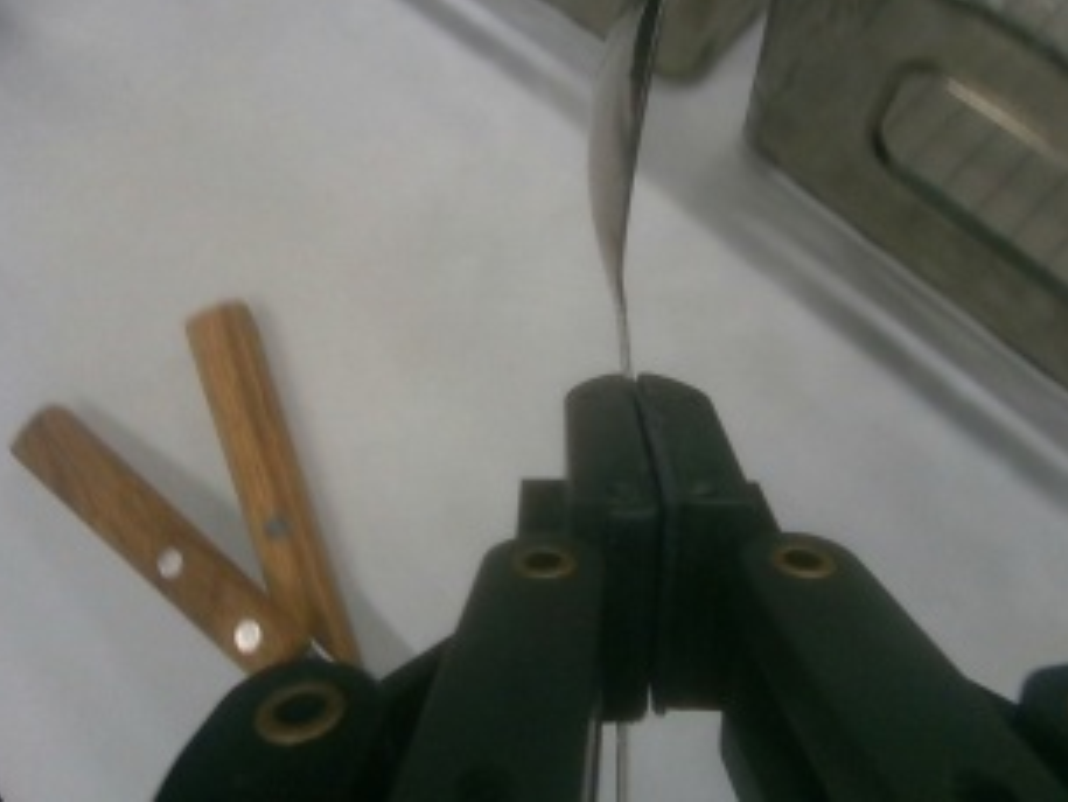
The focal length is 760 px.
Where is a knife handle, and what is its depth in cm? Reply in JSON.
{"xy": [64, 457], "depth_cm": 18.5}
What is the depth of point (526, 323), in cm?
19.7
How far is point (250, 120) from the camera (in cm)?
22.3
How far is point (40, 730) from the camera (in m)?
0.179
